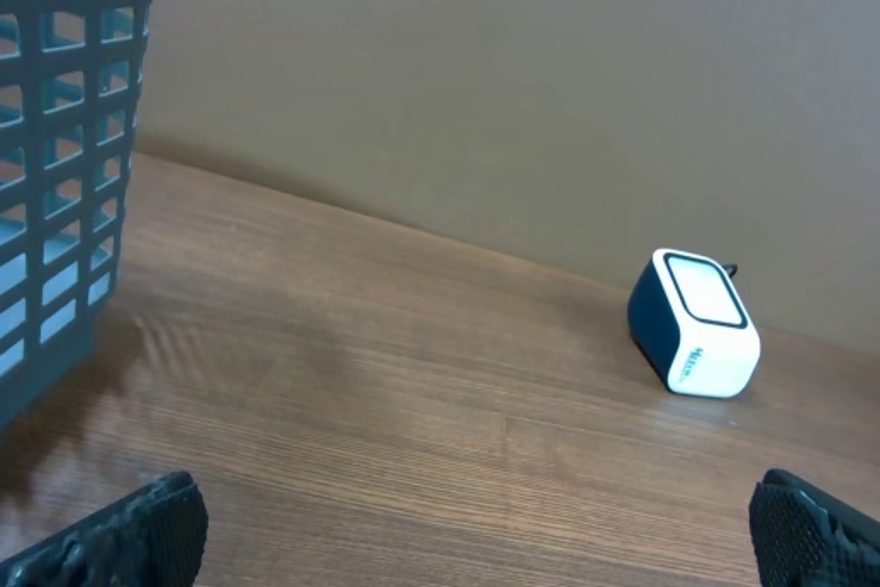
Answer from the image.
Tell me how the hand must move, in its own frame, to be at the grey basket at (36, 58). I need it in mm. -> 153 left; 66 up; 135 forward
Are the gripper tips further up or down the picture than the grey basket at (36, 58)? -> down
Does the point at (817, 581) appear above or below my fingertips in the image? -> below
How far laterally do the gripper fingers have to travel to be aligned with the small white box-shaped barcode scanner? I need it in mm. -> 178 right
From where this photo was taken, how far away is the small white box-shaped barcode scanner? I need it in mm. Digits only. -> 464
